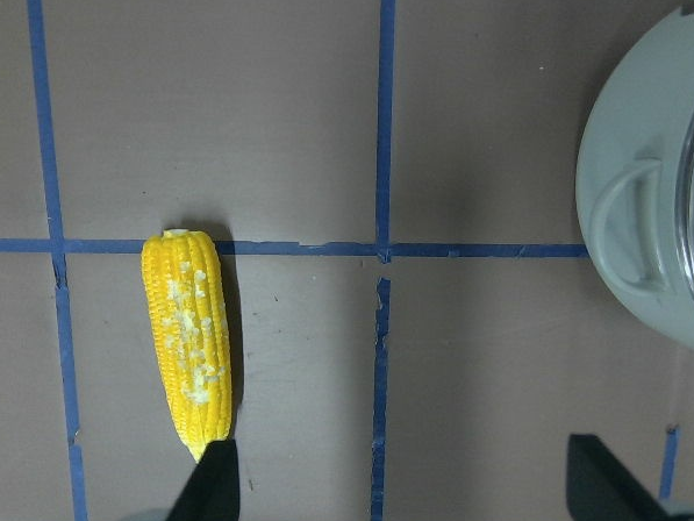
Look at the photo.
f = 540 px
**Question:** Quick check: how far is the surface at (x=327, y=149) from the surface at (x=455, y=320)?
**Answer:** 161 mm

**Question:** Quick check: how far is the surface at (x=691, y=112) from the surface at (x=494, y=411)?
**Answer:** 260 mm

**Question:** Quick check: how far is the surface at (x=306, y=407) from the surface at (x=349, y=221)?
**Answer:** 151 mm

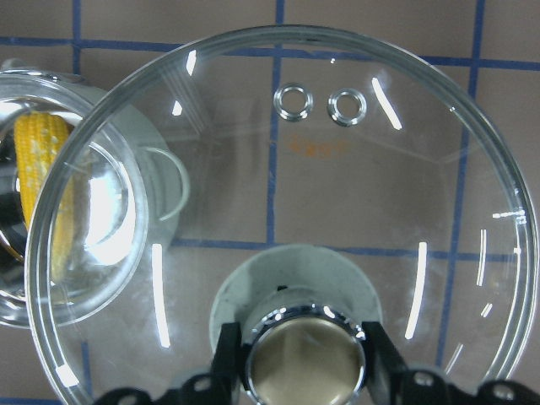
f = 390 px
**Question:** Quick check: how far is the surface at (x=377, y=205) from the surface at (x=461, y=273)?
**Answer:** 140 mm

**Question:** Quick check: how far is the surface at (x=40, y=278) from the surface at (x=342, y=305)?
**Answer:** 139 mm

**Question:** Quick check: how far is the surface at (x=94, y=41) from the surface at (x=308, y=30)?
**Answer:** 397 mm

